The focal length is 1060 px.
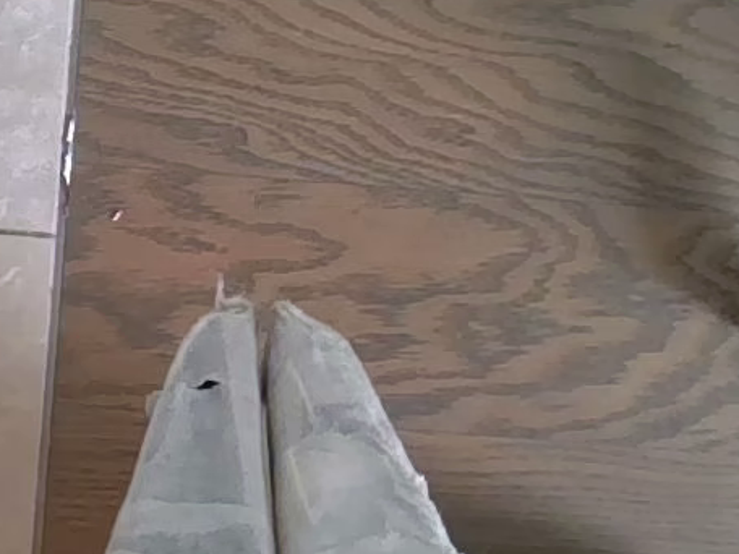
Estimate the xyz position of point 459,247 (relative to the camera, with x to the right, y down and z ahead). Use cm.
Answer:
(4.7, -1.5, 58.7)

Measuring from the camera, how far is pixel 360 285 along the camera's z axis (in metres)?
0.577

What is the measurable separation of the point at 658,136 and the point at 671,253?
63mm

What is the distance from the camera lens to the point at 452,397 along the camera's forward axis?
582 mm

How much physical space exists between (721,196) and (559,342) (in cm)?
11.6

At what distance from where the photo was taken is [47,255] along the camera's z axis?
547 mm

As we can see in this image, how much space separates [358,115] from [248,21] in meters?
0.078

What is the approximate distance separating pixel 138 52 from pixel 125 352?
0.532 feet

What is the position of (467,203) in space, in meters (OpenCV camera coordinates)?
(0.051, -0.038, 0.589)

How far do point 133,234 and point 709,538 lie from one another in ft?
1.167

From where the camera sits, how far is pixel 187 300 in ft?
1.833

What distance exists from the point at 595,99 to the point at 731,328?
0.144 m

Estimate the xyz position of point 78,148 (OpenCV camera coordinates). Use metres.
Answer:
(-0.156, -0.070, 0.555)

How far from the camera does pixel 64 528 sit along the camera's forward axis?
540 millimetres

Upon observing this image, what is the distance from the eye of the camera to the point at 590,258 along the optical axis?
1.966 ft

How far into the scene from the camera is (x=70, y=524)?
54.1cm

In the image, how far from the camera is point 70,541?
540 millimetres

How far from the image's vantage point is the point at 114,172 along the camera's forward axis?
21.95 inches

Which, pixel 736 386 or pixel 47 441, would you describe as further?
pixel 736 386
